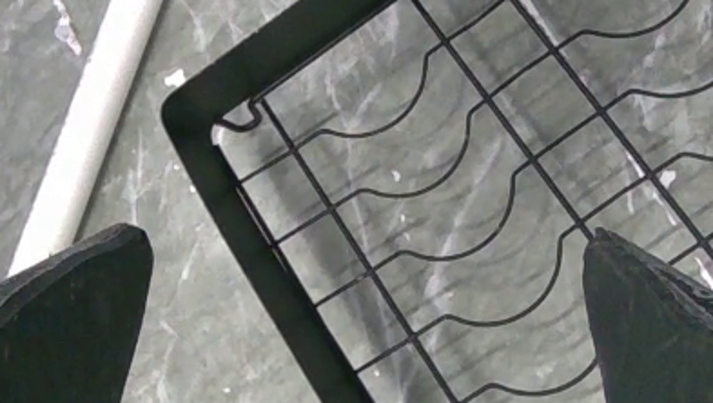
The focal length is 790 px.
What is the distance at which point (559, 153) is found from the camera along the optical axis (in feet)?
1.20

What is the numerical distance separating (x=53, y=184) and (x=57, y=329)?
12.94 inches

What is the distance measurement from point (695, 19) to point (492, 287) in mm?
158

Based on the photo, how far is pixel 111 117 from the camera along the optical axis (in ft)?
1.38

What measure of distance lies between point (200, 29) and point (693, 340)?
0.38 m

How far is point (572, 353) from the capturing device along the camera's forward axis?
1.175ft

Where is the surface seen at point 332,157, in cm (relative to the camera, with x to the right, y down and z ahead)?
(-1.1, -2.3, 39.8)

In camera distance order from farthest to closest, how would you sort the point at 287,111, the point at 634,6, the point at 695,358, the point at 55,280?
the point at 287,111 > the point at 634,6 > the point at 55,280 > the point at 695,358

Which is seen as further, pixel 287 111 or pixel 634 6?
pixel 287 111

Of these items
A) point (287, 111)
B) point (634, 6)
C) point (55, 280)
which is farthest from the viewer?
point (287, 111)

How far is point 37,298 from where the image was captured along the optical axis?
0.11 meters

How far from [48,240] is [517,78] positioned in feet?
0.84

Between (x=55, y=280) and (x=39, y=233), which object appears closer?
(x=55, y=280)

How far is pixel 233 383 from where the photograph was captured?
0.41 m

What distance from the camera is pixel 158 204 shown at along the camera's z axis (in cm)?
42.7

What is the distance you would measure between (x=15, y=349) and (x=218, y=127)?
0.32 meters

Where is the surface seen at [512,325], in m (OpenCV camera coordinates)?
(0.073, 0.057, 0.366)

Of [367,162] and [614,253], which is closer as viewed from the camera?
[614,253]

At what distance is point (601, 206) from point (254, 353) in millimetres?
186

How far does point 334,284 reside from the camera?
390 mm

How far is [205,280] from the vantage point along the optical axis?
0.41 meters

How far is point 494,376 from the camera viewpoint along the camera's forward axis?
366 mm

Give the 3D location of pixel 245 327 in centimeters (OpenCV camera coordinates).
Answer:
(-5.5, 6.3, 40.6)
